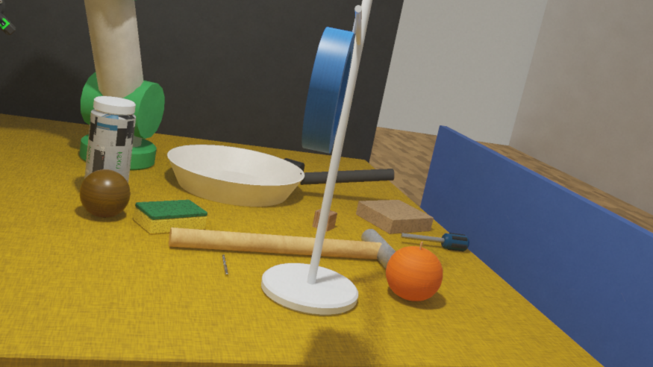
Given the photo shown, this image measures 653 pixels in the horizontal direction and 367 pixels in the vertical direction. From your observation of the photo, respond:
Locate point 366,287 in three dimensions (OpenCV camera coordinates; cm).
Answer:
(5.2, 13.5, 84.8)

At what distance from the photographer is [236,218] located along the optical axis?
100.9 cm

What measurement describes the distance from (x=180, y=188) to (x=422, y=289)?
0.484m

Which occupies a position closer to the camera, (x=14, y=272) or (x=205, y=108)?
(x=14, y=272)

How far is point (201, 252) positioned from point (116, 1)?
1.407ft

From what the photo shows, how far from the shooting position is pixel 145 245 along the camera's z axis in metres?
0.844

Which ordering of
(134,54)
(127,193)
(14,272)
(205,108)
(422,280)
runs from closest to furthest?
1. (14,272)
2. (422,280)
3. (127,193)
4. (134,54)
5. (205,108)

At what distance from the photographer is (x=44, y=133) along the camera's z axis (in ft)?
4.160

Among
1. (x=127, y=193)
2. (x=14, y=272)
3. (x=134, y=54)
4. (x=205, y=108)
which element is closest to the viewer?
(x=14, y=272)

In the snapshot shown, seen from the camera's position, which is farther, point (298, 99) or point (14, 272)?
point (298, 99)

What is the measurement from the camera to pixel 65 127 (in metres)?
1.342

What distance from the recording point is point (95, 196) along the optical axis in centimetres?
87.0

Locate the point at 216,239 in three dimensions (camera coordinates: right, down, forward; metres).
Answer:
(-0.145, 0.074, 0.858)

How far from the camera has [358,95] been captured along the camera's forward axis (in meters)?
1.532

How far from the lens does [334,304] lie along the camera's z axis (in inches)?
29.51

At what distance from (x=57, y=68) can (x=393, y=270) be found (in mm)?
900

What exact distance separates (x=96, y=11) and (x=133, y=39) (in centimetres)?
7.3

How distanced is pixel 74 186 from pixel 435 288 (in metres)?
0.571

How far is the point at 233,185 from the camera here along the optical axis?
1.037 meters

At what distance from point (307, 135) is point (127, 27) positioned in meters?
0.613

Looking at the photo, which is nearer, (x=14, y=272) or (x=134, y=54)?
(x=14, y=272)

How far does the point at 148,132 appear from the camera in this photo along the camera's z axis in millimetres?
1161

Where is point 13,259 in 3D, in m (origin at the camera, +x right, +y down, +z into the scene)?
(-0.352, 0.085, 0.737)
